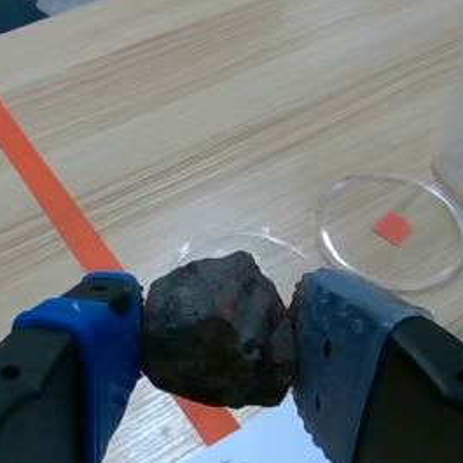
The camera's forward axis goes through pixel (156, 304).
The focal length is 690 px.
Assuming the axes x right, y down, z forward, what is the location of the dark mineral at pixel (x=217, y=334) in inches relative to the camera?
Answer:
(0.5, 0.2, 5.1)
